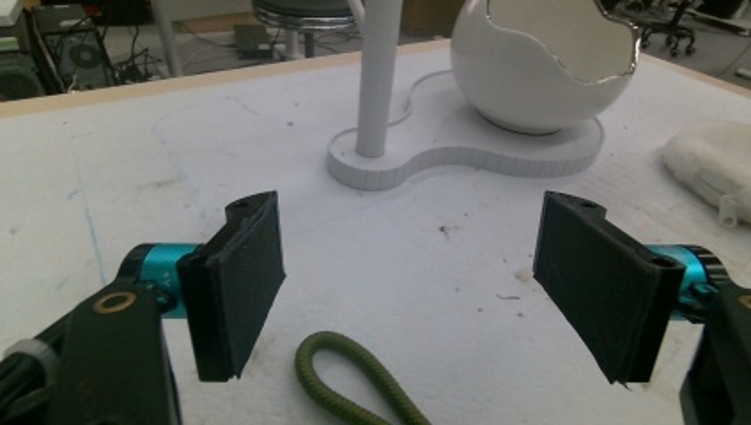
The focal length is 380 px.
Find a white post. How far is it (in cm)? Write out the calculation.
Location: (381, 61)
Opposite edges: (362, 76), (392, 79)
Size in pixels = sqrt((392 - 362)^2 + (79 - 76)^2) = 30 px
Actual size: about 1.8 cm
Distance = focal length * actual size / size in pixels = 380 * 1.8 / 30 = 22.8 cm
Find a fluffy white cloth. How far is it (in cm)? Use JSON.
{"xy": [707, 151], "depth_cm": 29.8}
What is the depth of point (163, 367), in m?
0.051
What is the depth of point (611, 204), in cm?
26.9
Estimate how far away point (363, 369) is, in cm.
15.6
